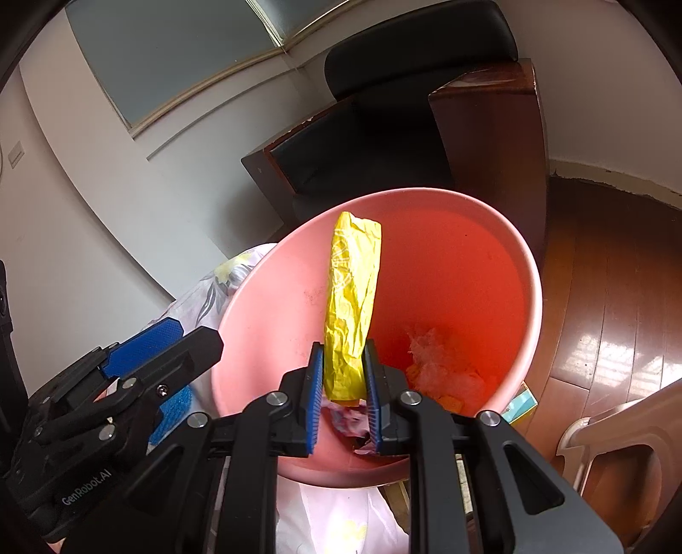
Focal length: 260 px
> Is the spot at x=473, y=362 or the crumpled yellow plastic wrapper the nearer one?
the crumpled yellow plastic wrapper
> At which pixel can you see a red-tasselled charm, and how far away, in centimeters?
no red-tasselled charm visible
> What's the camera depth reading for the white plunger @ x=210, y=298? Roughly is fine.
not in frame
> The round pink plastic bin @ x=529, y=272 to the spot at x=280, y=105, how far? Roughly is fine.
~151 cm
